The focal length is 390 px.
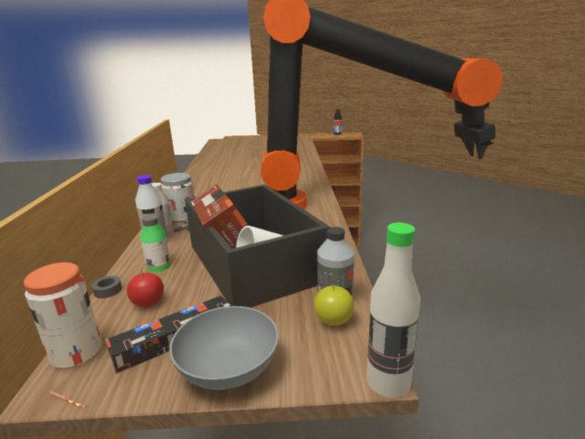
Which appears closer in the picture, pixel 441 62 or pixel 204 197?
pixel 204 197

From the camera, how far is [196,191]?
4.311 ft

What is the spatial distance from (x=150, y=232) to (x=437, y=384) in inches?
49.37

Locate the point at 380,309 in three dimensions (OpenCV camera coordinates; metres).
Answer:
(0.106, 0.108, 0.472)

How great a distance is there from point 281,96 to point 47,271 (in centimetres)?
66.5

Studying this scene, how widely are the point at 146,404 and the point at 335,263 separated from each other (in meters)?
0.347

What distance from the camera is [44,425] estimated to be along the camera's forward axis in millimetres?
506

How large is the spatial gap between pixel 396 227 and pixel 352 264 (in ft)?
0.774

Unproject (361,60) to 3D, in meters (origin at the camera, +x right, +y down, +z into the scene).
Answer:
(0.171, -0.394, 0.974)

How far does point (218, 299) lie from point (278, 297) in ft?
0.379

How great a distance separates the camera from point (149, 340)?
58.4cm

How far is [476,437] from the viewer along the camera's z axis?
51.02 inches

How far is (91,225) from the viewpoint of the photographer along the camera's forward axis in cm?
118.5

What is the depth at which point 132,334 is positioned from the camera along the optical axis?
1.961ft

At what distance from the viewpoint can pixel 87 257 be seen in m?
1.149

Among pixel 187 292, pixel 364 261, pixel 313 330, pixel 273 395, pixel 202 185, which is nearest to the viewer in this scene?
pixel 273 395

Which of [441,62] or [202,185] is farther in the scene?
[202,185]

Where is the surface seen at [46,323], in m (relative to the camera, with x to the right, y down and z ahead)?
(-0.343, 0.144, 0.546)

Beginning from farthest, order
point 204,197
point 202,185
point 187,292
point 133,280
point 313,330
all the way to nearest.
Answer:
point 202,185
point 204,197
point 187,292
point 133,280
point 313,330

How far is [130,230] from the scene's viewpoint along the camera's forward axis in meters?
1.480

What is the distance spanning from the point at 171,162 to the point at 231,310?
1616 millimetres

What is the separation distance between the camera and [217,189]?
85.3cm
